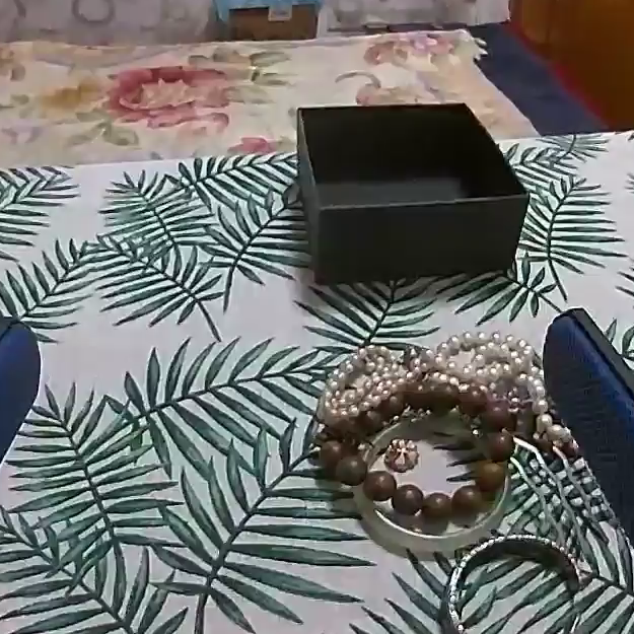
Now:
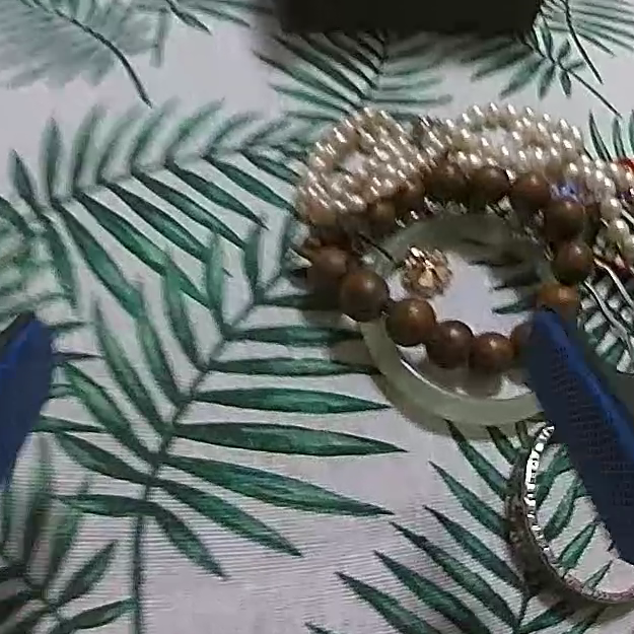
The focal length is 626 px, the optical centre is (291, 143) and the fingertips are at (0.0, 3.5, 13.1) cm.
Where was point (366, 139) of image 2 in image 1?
[369, 365]
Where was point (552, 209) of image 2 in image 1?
[486, 413]
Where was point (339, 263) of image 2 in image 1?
[337, 450]
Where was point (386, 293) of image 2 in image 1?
[365, 469]
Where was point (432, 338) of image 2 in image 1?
[395, 497]
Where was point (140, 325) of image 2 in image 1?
[210, 485]
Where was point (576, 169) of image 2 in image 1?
[524, 378]
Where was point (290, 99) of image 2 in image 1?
[319, 337]
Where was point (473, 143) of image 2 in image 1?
[443, 366]
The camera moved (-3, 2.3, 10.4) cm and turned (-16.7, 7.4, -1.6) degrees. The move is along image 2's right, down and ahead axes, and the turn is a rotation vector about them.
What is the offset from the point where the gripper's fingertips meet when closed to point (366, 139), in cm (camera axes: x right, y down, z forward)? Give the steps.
Same point in image 1: (369, 365)
Lens distortion: small
With the camera's turn undone = (369, 365) rotated by (16.7, -7.4, 1.6) degrees = (282, 174)
Disparity in x = 282 − 366 = -84 px
Pixels from centre = 282 − 291 = -9 px
Depth = (focal length × move right − pixels from centre × move ahead) / disparity = (626 × (-3) − (-9) × 10.4) / (-84) = (-1878 − (-93.6)) / (-84) = -1784.4 / (-84) = 21.2 cm
Right of the camera = (x − centre x) × depth / focal length = (366 − 291) × 21.2 / 626 = 2.5 cm
Down from the camera = (y − centre y) × depth / focal length = (139 − 143) × 21.2 / 626 = -0.1 cm
Offset = (right, down, depth) − fingertips = (2.5, -0.1, 21.2) − (0.0, 3.5, 13.1) = (2.5, -3.6, 8.1) cm
Between the fingers? no
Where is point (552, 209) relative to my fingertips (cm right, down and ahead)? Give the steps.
Same point in image 1: (486, 413)
Lens distortion: noticeable, but triangulation still works here
With the camera's turn undone = (486, 413) rotated by (16.7, -7.4, 1.6) degrees = (384, 215)
Disparity in x = 384 − 552 = -168 px
Pixels from centre = 384 − 291 = 93 px
Depth = (focal length × move right − pixels from centre × move ahead) / disparity = (626 × (-3) − 93 × 10.4) / (-168) = (-1878 − 967.2) / (-168) = -2845.2 / (-168) = 16.9 cm
Right of the camera ≈ 7.6 cm
Down from the camera ≈ 1.9 cm
Offset = (right, down, depth) − fingertips = (7.6, 1.9, 16.9) − (0.0, 3.5, 13.1) = (7.6, -1.6, 3.8) cm
Between the fingers? no
